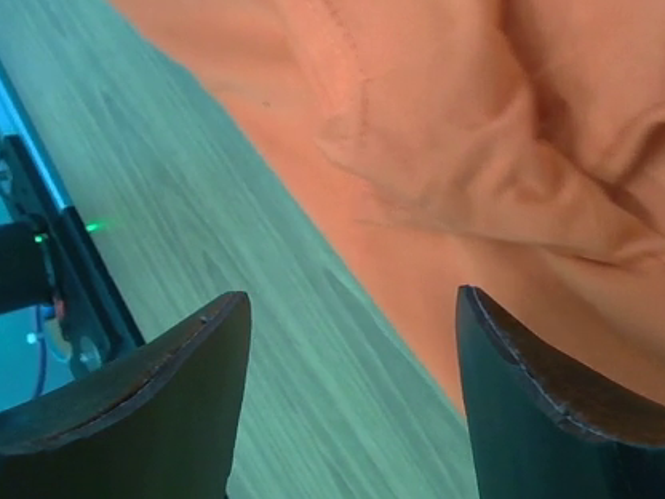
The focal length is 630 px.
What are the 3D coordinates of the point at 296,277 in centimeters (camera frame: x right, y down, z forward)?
(-1.4, 1.1, 25.7)

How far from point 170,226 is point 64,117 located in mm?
136

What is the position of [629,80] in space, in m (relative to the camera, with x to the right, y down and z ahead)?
(0.063, -0.036, 0.128)

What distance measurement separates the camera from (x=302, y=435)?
0.282 metres

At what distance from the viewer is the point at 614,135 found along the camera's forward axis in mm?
132

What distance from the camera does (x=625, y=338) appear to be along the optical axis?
0.474 feet

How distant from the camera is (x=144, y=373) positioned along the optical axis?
97mm

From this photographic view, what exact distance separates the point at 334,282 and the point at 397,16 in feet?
0.348

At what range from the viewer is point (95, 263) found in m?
0.422

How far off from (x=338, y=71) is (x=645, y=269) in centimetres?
10.3

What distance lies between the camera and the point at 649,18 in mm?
123

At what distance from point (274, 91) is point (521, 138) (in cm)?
11.1

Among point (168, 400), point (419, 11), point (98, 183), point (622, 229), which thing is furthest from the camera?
point (98, 183)

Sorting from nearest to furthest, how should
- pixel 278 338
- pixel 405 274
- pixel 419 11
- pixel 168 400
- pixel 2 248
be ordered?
pixel 168 400
pixel 419 11
pixel 405 274
pixel 278 338
pixel 2 248

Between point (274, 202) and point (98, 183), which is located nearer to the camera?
point (274, 202)

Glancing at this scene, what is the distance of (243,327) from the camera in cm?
14.3

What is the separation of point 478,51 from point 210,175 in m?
0.175

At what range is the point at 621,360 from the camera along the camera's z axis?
5.92 inches

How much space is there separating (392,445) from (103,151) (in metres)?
0.246

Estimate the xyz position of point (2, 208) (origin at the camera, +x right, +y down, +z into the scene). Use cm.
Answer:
(-26.6, -3.3, 52.3)

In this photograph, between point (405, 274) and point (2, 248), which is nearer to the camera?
point (405, 274)

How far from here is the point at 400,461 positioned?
234mm

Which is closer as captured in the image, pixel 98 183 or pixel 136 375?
pixel 136 375
